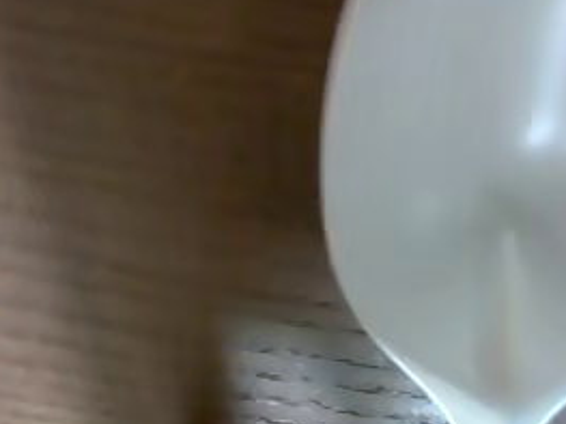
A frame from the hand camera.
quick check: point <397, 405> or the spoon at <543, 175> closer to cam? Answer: the spoon at <543, 175>
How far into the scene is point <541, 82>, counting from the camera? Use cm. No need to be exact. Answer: 6 cm
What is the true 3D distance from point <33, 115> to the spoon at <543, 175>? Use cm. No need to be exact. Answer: 5 cm
